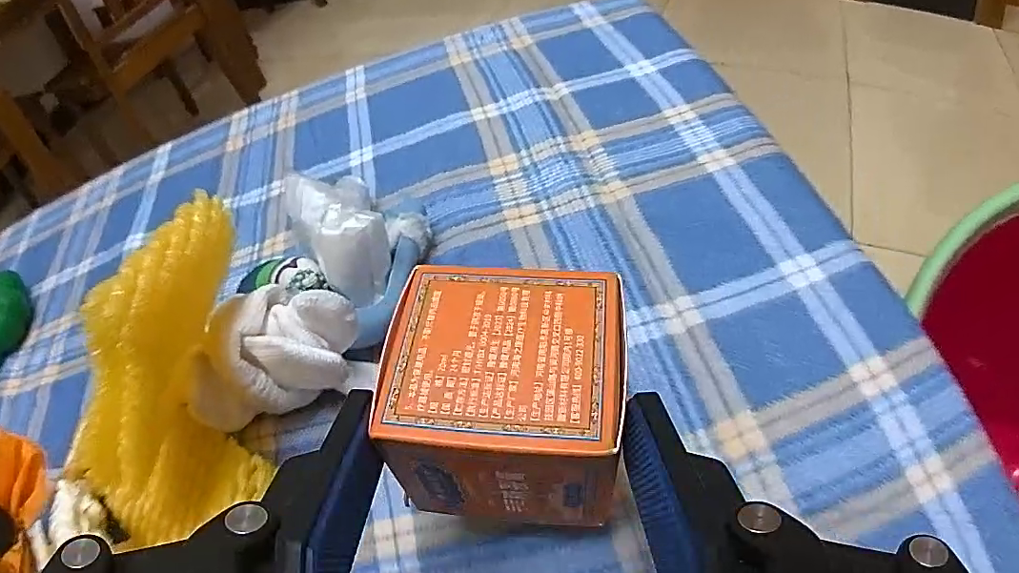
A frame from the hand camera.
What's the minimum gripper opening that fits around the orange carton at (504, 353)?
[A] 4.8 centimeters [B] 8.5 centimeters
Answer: [A] 4.8 centimeters
